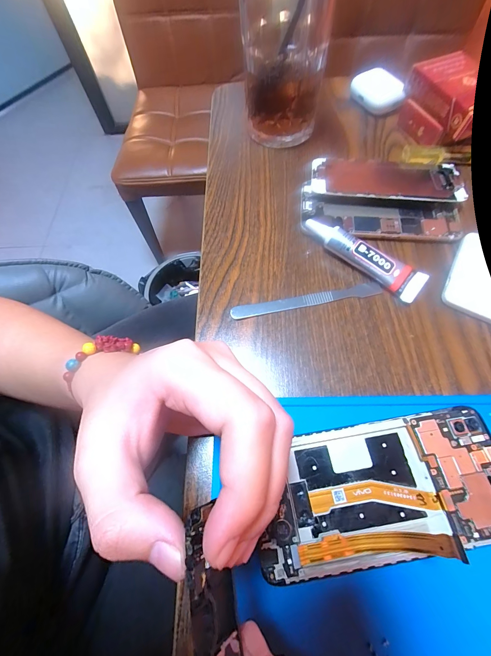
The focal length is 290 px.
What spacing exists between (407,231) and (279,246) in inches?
4.39

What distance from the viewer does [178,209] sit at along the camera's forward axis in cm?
132.3

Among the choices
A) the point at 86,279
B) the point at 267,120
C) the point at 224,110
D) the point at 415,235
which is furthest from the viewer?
the point at 86,279

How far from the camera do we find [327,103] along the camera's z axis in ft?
1.105

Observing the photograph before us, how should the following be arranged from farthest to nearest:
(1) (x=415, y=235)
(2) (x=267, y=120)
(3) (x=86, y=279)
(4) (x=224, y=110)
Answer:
(3) (x=86, y=279), (4) (x=224, y=110), (2) (x=267, y=120), (1) (x=415, y=235)

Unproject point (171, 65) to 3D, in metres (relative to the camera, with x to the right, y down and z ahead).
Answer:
(-0.239, -0.856, 0.933)

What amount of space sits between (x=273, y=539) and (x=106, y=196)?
167.8 centimetres

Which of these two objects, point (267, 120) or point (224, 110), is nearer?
point (267, 120)

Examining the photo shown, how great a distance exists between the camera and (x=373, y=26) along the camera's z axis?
26.76 inches

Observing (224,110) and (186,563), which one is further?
(224,110)

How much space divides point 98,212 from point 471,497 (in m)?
1.680

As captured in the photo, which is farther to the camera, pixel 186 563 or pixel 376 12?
pixel 376 12

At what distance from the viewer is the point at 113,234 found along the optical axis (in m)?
1.408

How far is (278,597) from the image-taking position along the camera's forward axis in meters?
0.152

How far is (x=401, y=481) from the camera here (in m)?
0.172

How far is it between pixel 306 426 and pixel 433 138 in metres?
0.310

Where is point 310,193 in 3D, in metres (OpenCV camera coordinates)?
(0.062, -0.127, 0.271)

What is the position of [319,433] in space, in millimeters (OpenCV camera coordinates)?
(47, 67, 182)

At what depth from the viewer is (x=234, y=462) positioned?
9.5cm

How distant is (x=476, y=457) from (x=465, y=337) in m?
0.085

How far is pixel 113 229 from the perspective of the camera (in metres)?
1.415

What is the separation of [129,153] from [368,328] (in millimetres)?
864

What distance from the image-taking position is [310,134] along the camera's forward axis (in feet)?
1.006
